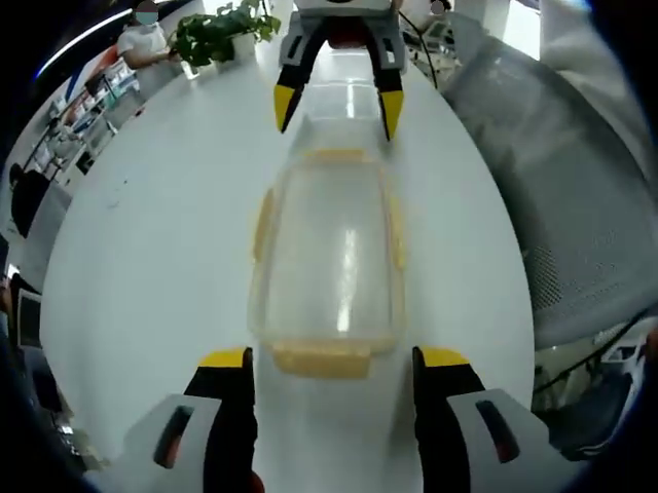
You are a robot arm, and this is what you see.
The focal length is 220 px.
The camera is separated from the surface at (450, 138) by 23.2 centimetres.
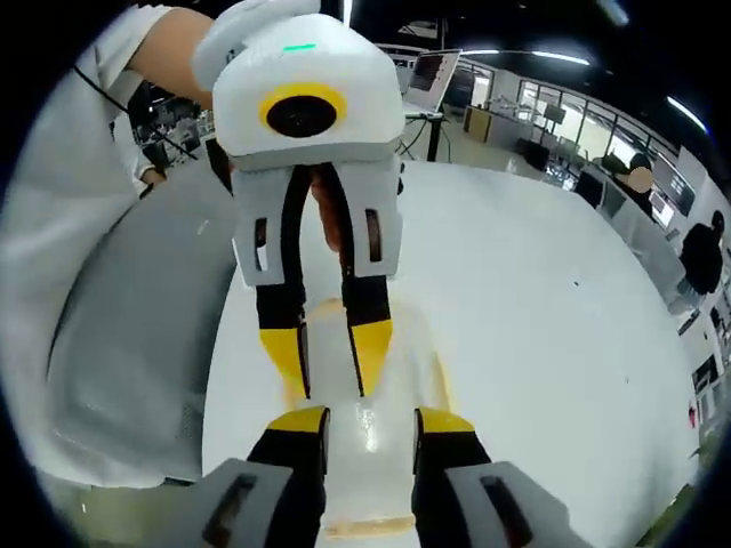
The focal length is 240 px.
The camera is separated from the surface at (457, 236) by 39.0 centimetres.
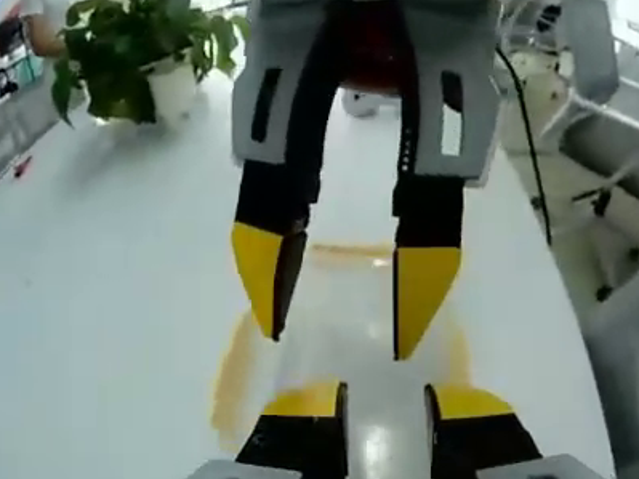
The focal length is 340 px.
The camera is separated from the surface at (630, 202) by 113.2 centimetres.
